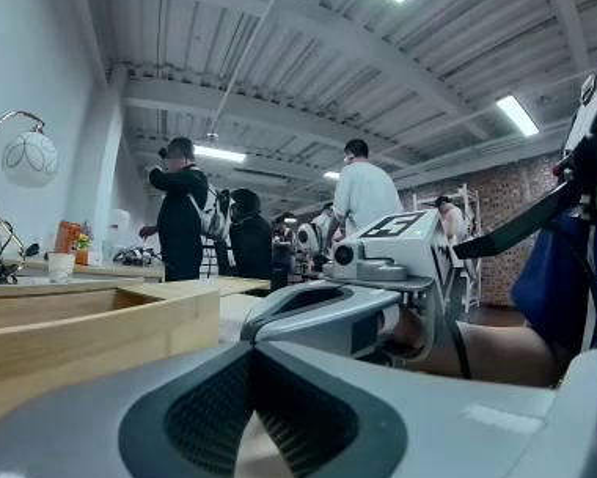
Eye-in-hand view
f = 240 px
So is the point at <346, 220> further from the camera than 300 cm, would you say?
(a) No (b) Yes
a
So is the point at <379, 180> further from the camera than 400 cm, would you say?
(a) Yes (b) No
b
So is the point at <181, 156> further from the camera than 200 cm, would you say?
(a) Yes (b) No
b
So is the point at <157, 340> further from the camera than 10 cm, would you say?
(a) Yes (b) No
a
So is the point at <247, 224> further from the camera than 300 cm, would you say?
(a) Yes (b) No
b
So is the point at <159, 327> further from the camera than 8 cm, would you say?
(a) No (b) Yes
b
